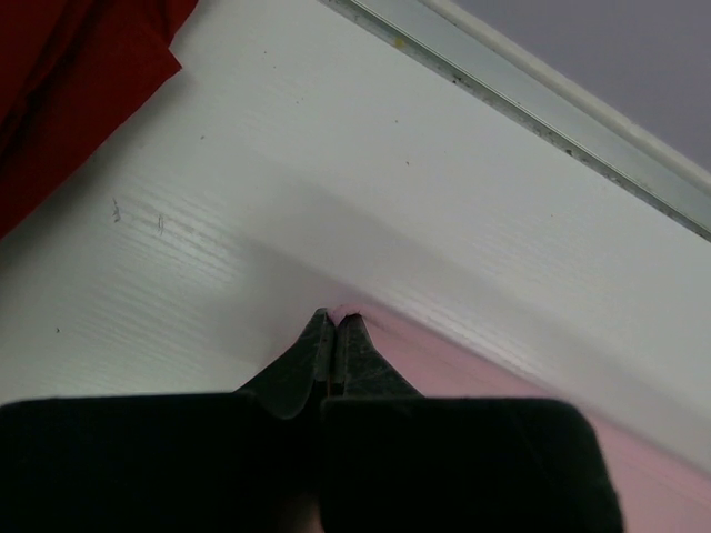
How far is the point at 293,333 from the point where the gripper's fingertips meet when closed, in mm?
78

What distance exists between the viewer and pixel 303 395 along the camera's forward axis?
0.079 m

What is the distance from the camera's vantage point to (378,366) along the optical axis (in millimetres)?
96

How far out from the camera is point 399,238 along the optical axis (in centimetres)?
23.1

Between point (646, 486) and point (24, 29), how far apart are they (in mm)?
386

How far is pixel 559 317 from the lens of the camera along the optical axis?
0.830ft

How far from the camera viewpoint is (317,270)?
8.77 inches

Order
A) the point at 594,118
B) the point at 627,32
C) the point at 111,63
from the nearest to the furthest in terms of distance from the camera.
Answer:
the point at 111,63
the point at 627,32
the point at 594,118

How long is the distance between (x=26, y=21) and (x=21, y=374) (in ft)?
0.483

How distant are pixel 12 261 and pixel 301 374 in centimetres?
17.9

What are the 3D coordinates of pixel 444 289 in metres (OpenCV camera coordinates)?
(0.047, 0.009, 0.237)

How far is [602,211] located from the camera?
0.843 feet

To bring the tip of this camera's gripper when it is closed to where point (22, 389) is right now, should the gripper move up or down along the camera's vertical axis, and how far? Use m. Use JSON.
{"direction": "down", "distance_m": 0.037}

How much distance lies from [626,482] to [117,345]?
301mm

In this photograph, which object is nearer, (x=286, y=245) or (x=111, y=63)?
(x=111, y=63)

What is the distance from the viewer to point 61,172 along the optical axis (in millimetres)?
172

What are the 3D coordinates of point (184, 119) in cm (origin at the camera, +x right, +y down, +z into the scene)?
(-8.3, -7.4, 20.7)

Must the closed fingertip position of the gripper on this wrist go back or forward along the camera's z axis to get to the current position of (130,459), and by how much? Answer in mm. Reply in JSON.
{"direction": "back", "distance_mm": 118}

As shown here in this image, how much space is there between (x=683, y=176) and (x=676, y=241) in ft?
0.141

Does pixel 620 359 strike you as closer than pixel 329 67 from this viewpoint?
No

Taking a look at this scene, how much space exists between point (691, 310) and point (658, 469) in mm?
102

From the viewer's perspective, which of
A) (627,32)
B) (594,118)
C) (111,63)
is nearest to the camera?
(111,63)

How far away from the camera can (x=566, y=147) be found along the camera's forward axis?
25.9cm

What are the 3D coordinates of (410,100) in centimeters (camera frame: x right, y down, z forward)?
(2.7, -9.1, 22.9)

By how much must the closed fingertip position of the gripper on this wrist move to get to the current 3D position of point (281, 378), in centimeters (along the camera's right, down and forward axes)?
(-1.0, 0.5, -6.0)

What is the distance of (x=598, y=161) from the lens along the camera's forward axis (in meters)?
0.264

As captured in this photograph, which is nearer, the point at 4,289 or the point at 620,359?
the point at 4,289
